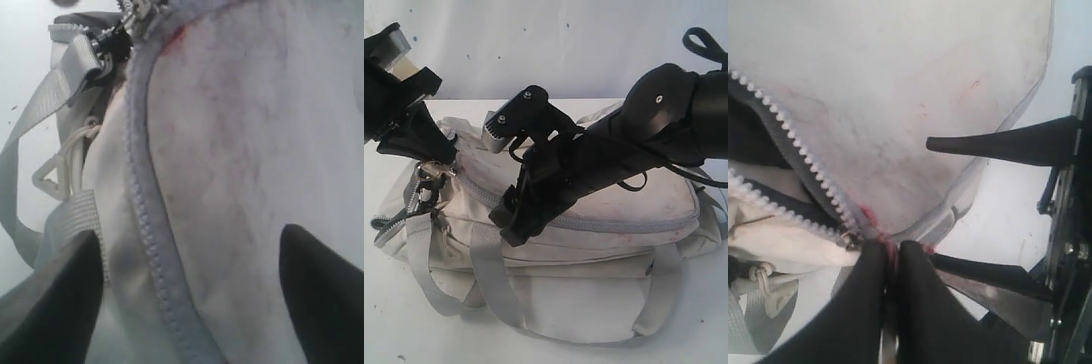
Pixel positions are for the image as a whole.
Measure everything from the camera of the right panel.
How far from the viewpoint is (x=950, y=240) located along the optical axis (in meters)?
0.45

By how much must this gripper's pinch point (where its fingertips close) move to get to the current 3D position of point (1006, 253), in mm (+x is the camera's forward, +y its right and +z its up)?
(402, 136, -71)

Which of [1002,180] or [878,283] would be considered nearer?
[878,283]

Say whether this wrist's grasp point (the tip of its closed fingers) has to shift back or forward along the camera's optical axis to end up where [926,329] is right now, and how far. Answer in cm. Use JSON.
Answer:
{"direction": "back", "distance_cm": 4.9}

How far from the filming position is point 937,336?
2.76 inches

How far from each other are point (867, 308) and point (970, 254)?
409mm

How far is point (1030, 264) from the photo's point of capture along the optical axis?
564 mm

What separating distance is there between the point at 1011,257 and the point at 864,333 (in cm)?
49.1

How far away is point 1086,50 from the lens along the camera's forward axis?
0.60 metres

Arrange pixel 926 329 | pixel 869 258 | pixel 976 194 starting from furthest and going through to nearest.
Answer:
pixel 976 194
pixel 869 258
pixel 926 329

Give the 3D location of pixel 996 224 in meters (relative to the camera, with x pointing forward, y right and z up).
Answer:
(0.502, 0.112, -0.055)

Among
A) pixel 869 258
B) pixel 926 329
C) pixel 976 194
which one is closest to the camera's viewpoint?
pixel 926 329

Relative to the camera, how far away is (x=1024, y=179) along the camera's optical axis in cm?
53.6

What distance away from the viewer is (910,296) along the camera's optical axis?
0.281ft

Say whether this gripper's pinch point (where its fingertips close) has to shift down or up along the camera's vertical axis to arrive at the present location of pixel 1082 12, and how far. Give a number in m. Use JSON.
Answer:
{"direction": "up", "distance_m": 0.289}

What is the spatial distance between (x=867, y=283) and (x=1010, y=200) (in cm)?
45.3

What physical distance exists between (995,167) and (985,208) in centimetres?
5.4

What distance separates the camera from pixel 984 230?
48.6 centimetres

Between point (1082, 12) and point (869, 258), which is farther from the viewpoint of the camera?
point (1082, 12)

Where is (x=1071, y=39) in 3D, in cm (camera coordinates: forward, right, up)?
(57.5, 24.4, 21.5)

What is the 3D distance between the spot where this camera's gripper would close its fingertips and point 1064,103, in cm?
53.4

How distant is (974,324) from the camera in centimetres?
7.6

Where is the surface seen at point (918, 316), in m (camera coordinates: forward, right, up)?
(0.077, 0.002, -0.027)

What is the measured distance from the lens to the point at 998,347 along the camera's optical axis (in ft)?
0.22

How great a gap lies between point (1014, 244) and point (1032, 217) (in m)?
0.05

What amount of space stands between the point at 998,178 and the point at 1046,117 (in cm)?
12.8
